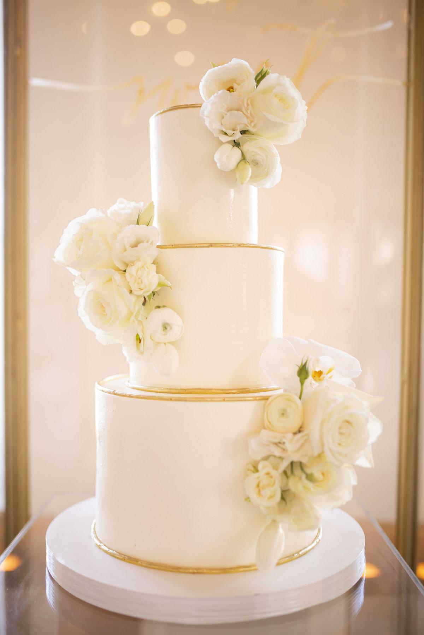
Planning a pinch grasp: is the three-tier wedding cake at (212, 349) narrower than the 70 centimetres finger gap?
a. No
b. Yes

b. Yes

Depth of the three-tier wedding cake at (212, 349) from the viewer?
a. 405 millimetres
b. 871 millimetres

b. 871 millimetres

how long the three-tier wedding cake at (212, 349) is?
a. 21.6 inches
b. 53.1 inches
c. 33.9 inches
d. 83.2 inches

a. 21.6 inches

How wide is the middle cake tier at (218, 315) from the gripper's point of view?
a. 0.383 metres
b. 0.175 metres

b. 0.175 metres

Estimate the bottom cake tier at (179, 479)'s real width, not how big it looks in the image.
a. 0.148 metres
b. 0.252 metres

b. 0.252 metres

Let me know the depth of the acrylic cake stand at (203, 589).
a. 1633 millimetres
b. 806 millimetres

b. 806 millimetres

